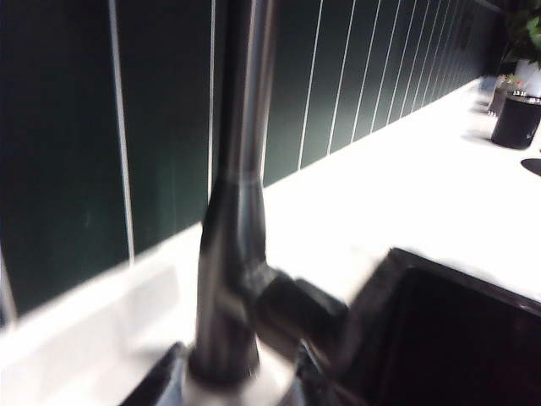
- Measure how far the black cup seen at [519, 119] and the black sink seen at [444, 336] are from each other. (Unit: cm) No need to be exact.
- My estimate is 64 cm.
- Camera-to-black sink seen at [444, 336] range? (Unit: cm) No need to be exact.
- The depth is 40 cm.
